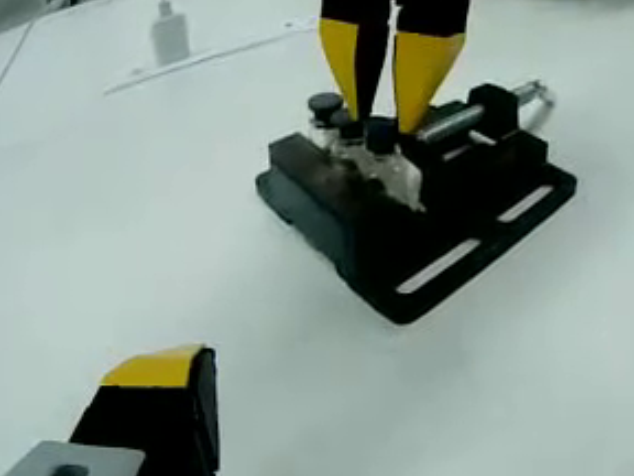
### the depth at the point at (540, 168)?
10.2 inches.

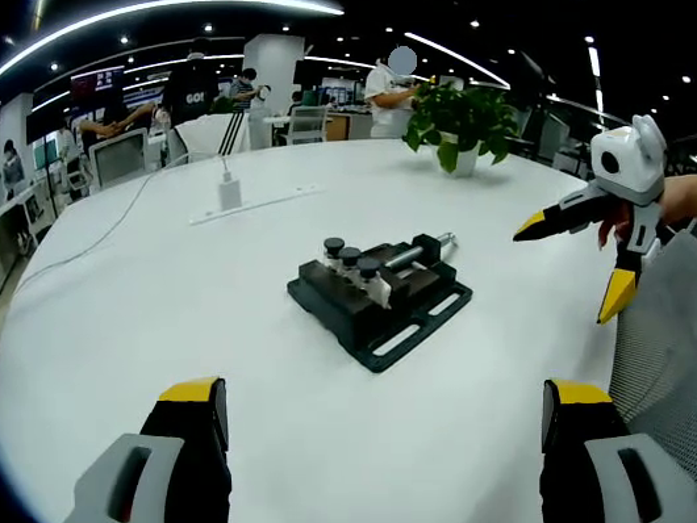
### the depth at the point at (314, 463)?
5.5 inches.

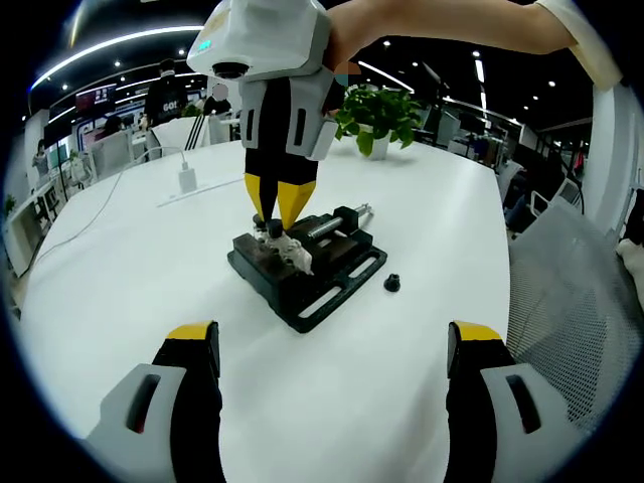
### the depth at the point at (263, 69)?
3.8 inches.

